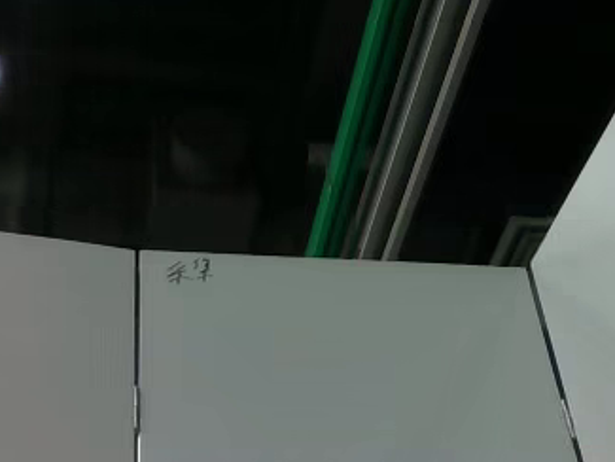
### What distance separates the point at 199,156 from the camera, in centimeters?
347.8 cm

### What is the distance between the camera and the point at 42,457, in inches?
38.2 in

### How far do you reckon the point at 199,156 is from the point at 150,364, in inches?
96.7 in

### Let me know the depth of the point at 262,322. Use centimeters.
110.8 cm

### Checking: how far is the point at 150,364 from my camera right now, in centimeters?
105.3 cm

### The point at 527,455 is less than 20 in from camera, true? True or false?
False

